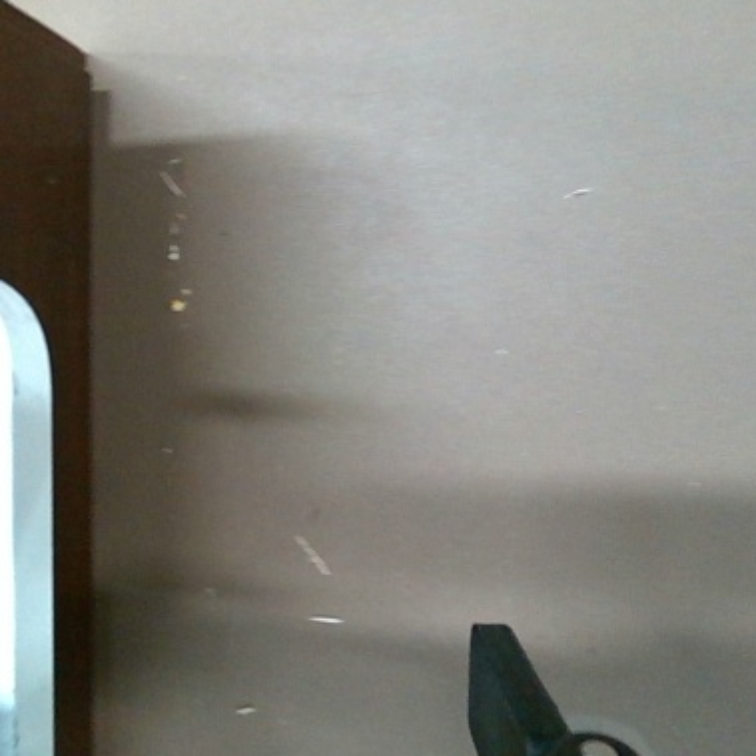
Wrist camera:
How do I get my jaws over to the handle at (14, 523)? Need all three directions. Report lengths in mm. Left: 36 mm, up: 37 mm, back: 34 mm
